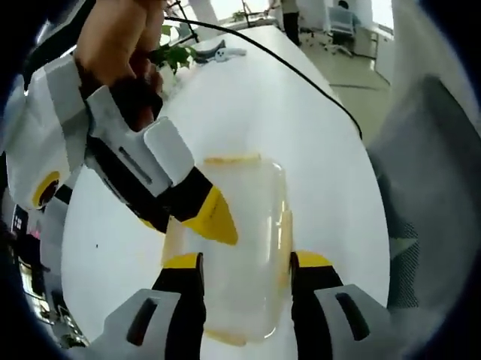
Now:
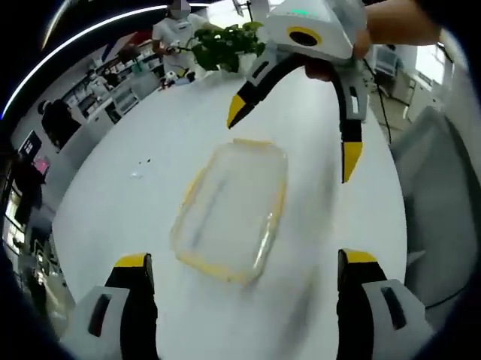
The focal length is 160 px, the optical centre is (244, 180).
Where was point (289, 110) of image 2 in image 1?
[205, 140]
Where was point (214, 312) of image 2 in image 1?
out of view
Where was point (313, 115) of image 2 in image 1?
[238, 138]
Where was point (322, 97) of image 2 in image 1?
[254, 95]
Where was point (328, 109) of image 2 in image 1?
[262, 114]
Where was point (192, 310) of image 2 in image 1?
out of view
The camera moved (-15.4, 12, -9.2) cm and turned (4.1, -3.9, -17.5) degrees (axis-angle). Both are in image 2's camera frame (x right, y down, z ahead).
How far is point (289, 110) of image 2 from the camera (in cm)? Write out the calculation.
In image 1: (205, 140)
Lens distortion: too large to triangulate
Depth by eye ≈ 39.3 cm
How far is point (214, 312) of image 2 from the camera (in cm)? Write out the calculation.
In image 1: out of view, so can't triangulate
Depth by eye ≈ 15.8 cm
